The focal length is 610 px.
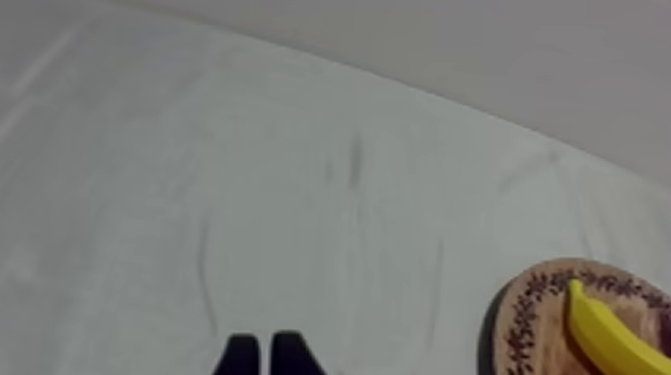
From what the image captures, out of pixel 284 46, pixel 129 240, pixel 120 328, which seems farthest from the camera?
pixel 284 46

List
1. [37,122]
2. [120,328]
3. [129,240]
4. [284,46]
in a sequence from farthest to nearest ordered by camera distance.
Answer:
[284,46]
[37,122]
[129,240]
[120,328]

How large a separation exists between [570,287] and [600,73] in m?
0.343

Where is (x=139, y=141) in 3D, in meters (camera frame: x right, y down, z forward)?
(-0.151, -0.037, 0.456)

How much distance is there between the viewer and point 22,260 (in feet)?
1.095

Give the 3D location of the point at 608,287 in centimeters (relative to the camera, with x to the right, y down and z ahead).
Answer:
(24.9, 8.6, 50.6)

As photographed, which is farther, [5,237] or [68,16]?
[68,16]

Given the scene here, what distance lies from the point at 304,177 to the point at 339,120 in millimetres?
110

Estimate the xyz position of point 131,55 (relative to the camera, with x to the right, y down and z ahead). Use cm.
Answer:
(-19.2, -12.8, 55.1)

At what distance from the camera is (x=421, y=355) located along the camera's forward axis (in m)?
0.384

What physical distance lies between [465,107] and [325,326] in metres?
0.403

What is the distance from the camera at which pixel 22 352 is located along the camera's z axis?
0.943ft

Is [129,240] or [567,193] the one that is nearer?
[129,240]

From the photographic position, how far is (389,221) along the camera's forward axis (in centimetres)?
47.9

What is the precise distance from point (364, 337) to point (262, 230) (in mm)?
105

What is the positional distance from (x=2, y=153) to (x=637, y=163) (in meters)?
0.735

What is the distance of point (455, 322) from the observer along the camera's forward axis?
41.8 cm

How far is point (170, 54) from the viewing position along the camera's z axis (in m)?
0.575

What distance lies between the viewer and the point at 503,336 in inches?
15.99

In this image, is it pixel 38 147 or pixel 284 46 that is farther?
pixel 284 46

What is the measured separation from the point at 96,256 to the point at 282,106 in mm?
254

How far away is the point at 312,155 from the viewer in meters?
0.516

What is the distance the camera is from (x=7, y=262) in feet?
1.077
